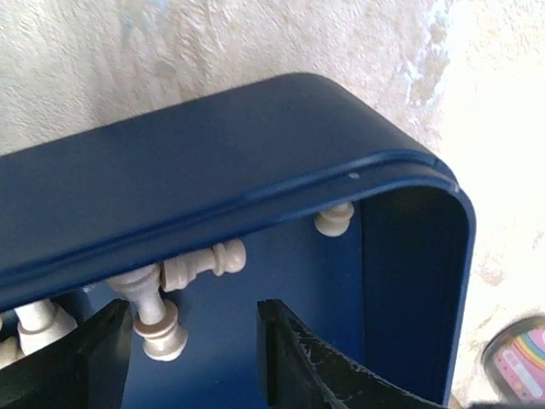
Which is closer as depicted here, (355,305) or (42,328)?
(42,328)

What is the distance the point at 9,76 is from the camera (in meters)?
0.111

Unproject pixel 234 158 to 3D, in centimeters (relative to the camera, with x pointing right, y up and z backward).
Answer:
(-0.8, 0.9, -9.9)

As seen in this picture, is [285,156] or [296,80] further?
[296,80]

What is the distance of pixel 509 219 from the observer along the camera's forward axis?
7.86 inches

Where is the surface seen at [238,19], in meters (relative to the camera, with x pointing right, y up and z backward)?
(-0.009, 0.047, -0.123)

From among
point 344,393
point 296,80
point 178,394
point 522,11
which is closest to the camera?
point 344,393

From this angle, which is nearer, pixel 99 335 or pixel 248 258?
pixel 99 335

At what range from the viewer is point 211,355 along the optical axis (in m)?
0.183

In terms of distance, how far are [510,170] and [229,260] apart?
112 millimetres

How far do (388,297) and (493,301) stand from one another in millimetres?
92

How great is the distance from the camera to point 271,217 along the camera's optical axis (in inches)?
3.34

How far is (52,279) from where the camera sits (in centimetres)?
7.8

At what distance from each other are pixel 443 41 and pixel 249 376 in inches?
5.65

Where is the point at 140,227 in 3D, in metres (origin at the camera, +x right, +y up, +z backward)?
(-0.024, -0.004, -0.084)

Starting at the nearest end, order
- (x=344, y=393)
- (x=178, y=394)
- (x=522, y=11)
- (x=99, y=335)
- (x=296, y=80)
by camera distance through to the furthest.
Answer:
1. (x=344, y=393)
2. (x=99, y=335)
3. (x=296, y=80)
4. (x=522, y=11)
5. (x=178, y=394)

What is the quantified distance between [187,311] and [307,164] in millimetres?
95

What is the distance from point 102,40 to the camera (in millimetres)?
114

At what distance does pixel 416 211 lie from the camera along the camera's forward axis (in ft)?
0.409

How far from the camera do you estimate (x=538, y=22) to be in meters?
0.154

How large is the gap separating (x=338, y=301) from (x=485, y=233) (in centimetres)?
6.6

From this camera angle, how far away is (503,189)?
0.622 feet

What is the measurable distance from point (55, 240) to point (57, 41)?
0.054m
